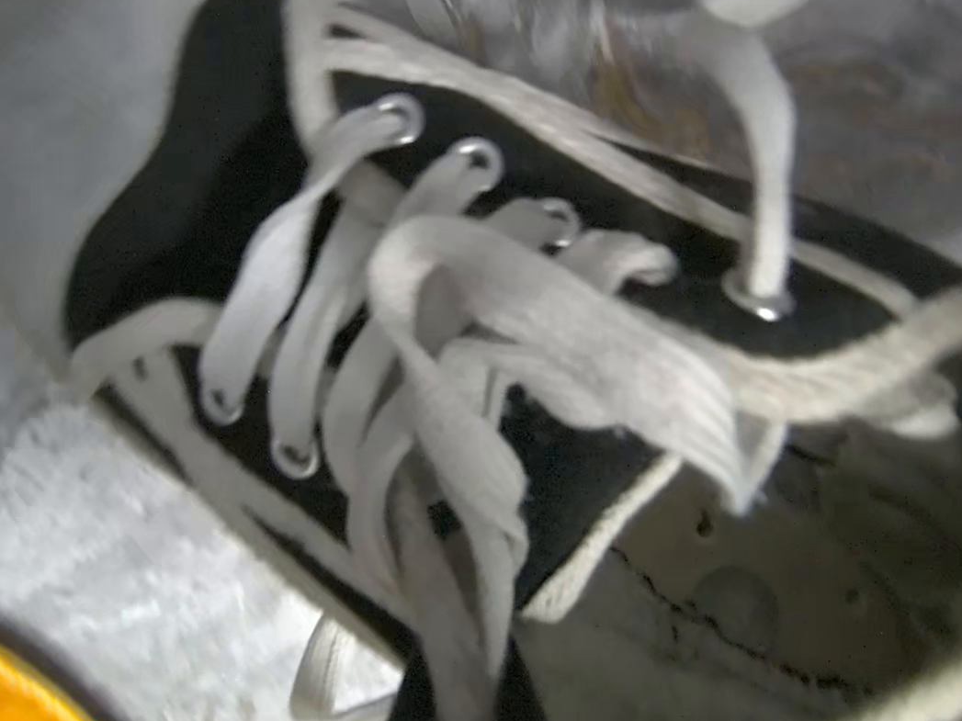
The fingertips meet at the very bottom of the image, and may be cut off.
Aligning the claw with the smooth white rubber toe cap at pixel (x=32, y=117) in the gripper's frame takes 0.099 m left and 0.064 m up.
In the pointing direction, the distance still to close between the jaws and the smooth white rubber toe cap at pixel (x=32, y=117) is 0.082 m.
